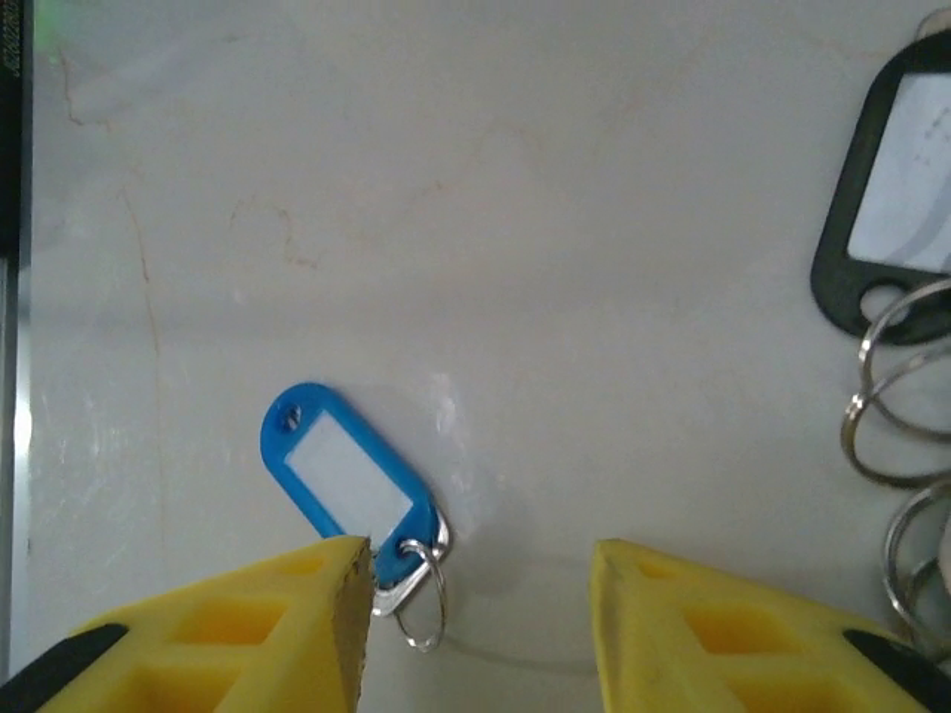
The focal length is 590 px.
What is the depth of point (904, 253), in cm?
8.4
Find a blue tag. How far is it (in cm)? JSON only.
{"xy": [342, 474], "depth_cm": 11.7}
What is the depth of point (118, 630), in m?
0.064
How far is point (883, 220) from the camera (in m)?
0.086
